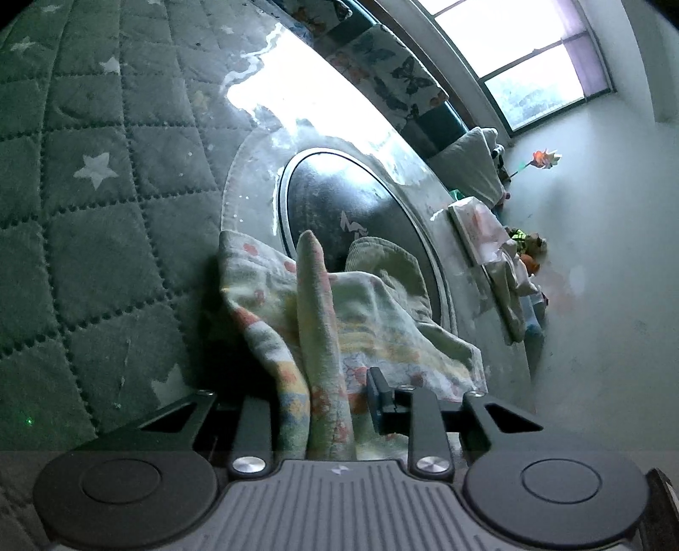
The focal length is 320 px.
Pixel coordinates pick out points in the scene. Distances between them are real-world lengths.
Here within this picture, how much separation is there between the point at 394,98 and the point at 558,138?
5.890 feet

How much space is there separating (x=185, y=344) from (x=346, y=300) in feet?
0.320

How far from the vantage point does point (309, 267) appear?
0.145m

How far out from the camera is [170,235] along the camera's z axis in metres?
0.140

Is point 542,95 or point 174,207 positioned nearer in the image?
point 174,207

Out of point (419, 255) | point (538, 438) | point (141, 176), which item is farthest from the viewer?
point (419, 255)

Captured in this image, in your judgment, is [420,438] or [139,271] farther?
[139,271]

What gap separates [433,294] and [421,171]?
0.273 meters

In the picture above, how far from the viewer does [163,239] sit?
0.446 ft

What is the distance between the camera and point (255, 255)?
156mm

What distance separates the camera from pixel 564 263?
1.725m

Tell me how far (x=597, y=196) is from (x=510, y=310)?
1993mm

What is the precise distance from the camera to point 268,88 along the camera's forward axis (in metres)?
0.255

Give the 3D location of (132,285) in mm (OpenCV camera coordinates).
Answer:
(-93, -5, 117)

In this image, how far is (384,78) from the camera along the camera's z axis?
1.411 meters

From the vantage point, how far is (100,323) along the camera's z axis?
0.331ft

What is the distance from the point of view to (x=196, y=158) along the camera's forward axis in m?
0.167

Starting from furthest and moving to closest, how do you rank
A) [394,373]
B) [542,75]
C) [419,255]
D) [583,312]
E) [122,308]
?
[542,75] → [583,312] → [419,255] → [394,373] → [122,308]

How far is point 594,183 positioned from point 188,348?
2683 mm

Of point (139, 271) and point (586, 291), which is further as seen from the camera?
point (586, 291)

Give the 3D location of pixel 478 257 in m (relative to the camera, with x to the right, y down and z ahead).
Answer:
(0.245, -0.072, 0.528)

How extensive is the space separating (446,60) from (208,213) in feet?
8.850

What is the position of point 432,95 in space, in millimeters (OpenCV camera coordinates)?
(522, -1174, 1506)
